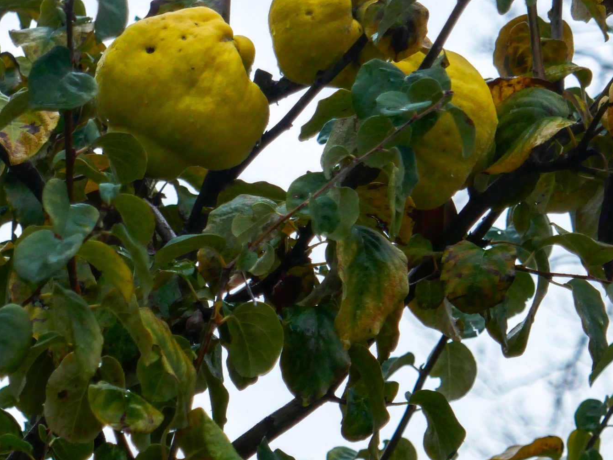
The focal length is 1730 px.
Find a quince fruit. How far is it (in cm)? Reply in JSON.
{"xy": [183, 91], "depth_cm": 102.0}
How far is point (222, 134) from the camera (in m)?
1.03
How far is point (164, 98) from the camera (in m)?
1.02
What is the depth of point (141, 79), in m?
1.02
